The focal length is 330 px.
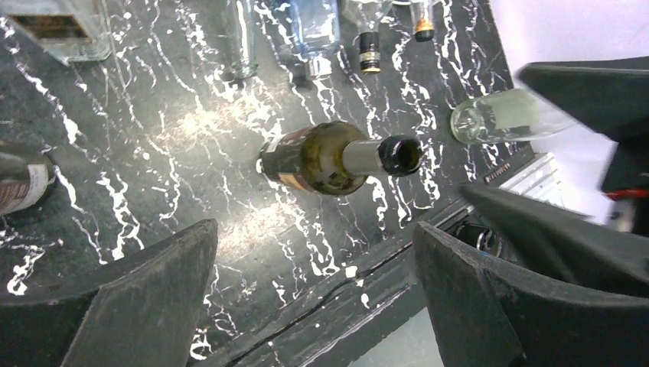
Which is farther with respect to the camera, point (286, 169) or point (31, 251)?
point (31, 251)

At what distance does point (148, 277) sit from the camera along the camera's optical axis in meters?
0.087

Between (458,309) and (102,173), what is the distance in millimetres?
433

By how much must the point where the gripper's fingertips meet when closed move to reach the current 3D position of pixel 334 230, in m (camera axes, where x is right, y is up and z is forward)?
(0.027, -0.052, 0.377)

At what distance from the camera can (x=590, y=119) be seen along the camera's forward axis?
0.656ft

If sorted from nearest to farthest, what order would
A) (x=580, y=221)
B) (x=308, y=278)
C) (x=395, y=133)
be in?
(x=580, y=221), (x=308, y=278), (x=395, y=133)

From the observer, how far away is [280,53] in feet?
1.565

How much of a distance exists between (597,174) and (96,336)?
82.8 cm

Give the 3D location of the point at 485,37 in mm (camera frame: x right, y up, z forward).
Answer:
(318, 284, 624)

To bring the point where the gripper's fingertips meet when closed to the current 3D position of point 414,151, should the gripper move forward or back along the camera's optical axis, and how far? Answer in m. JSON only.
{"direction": "forward", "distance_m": 0.069}

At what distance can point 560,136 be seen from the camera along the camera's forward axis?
2.180ft

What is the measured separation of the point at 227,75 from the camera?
451 mm

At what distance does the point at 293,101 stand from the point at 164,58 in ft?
0.584

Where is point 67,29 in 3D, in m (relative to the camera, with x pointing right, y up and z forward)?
(-0.229, 0.144, 0.298)

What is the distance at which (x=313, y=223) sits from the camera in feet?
1.678

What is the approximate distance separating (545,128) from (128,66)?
56.5 cm

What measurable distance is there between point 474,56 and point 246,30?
1.441 ft

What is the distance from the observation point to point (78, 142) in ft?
1.281

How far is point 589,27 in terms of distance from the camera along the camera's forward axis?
536 mm

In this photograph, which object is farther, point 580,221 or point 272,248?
point 272,248

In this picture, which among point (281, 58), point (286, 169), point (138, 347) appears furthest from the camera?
point (281, 58)

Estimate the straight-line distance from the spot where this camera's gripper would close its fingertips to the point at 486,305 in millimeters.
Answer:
80

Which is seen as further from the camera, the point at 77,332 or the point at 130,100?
the point at 130,100

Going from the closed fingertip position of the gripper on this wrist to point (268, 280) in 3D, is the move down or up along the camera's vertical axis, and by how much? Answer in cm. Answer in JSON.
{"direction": "down", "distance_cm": 12.1}

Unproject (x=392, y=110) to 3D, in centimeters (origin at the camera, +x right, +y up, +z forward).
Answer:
(12.3, 12.8, 55.4)

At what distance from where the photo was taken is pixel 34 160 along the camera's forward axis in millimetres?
330

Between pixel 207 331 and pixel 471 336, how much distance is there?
1.467 ft
